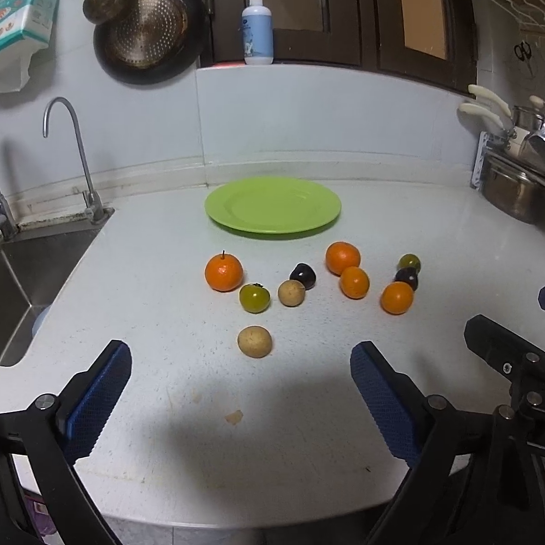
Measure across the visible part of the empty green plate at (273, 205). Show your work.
Actual size: about 21.6 cm
Edge pixels: (204, 205), (341, 205)
Size in the image = 341 - 204 = 137 px
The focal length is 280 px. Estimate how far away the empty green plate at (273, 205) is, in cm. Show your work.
Depth = focal length * actual size / size in the image = 280 * 21.6 / 137 = 44.1 cm
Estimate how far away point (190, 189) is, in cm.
56.2
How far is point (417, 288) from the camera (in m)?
0.280
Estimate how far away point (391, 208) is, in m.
0.453
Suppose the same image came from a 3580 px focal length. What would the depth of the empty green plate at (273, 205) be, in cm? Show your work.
Depth = focal length * actual size / size in the image = 3580 * 21.6 / 137 = 564.4 cm
